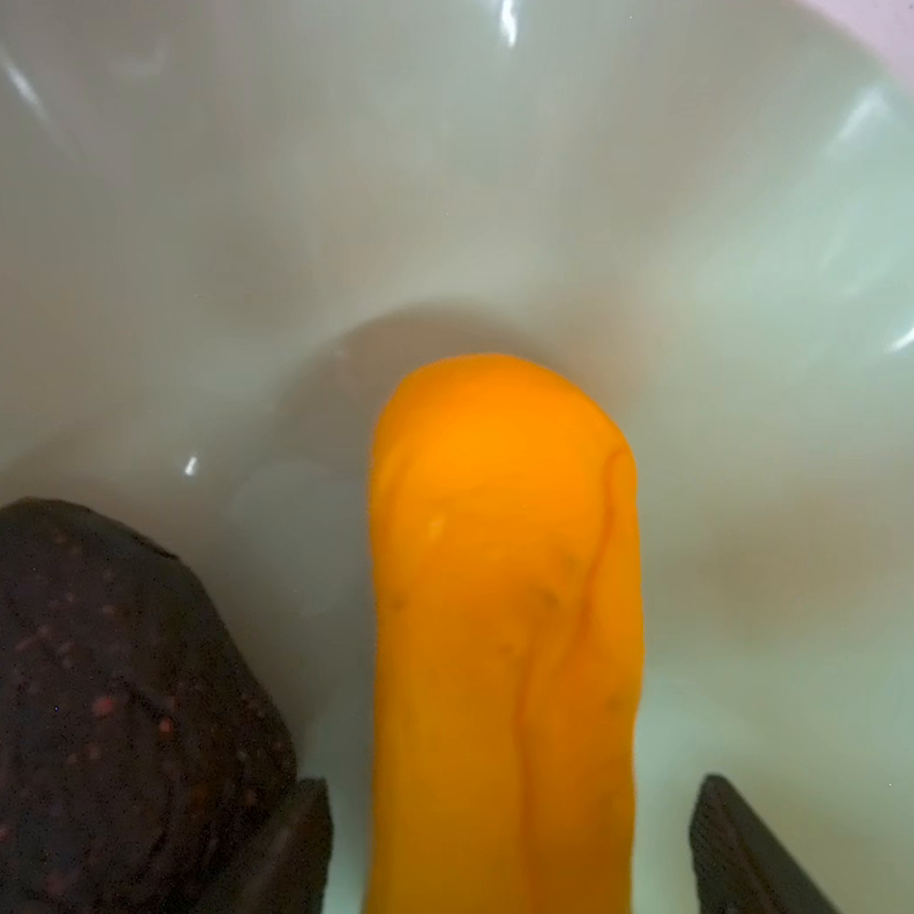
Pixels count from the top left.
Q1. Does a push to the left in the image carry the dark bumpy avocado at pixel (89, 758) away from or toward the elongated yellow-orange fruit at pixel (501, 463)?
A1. away from

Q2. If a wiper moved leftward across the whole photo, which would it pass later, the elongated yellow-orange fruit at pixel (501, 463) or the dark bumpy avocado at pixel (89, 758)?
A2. the dark bumpy avocado

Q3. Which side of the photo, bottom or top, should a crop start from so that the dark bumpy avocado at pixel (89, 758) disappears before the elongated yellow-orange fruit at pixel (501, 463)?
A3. bottom

